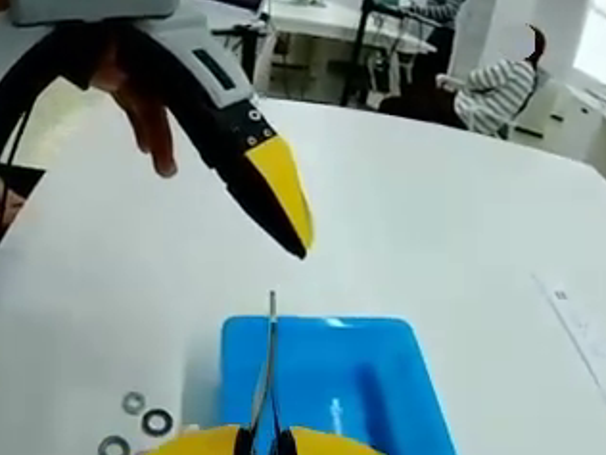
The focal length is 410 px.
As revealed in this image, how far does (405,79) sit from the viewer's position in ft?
7.507

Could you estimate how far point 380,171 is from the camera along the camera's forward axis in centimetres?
55.1

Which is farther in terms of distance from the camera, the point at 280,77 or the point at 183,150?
the point at 280,77

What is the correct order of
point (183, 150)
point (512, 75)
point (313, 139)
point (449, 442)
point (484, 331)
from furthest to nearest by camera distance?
point (512, 75), point (313, 139), point (183, 150), point (484, 331), point (449, 442)

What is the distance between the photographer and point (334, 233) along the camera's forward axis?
1.356 ft

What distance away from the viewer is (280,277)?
0.347 m

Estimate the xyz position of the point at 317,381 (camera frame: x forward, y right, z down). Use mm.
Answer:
(264, 11, 105)

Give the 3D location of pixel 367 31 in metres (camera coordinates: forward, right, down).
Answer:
(1.950, 0.353, -1.033)

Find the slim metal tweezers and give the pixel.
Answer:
(267,363)

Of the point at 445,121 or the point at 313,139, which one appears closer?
the point at 313,139

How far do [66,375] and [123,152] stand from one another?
323 millimetres

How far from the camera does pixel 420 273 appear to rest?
0.388 m

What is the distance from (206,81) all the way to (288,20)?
82.61 inches

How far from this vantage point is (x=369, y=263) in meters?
0.384

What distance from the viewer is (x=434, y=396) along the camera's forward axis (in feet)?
0.688

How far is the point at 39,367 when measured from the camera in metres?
0.221

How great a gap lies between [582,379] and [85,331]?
44.0 centimetres

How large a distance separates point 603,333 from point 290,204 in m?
0.430
